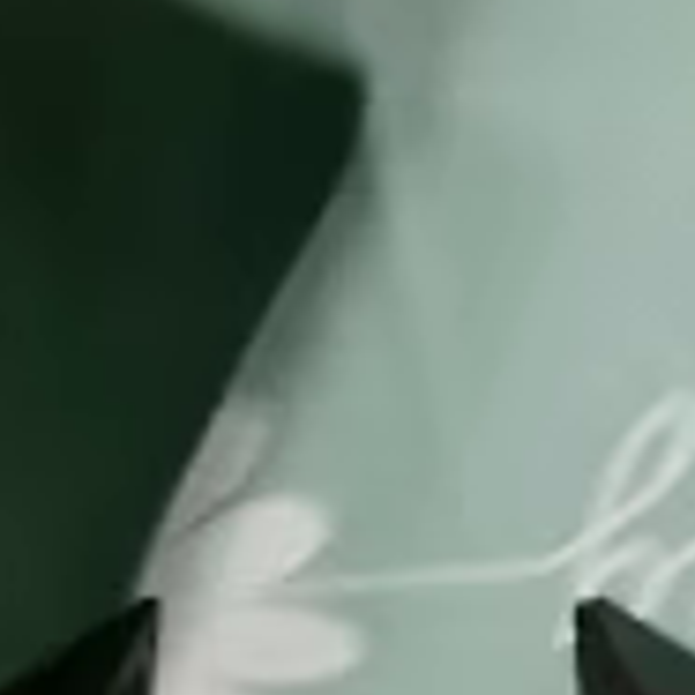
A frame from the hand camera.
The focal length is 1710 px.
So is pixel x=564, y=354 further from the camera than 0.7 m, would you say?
No
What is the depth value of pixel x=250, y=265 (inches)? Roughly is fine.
~11 in
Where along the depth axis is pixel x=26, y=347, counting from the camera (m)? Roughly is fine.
~0.30 m
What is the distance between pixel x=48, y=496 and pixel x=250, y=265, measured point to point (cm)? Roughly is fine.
~6 cm
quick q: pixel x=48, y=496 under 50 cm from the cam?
Yes
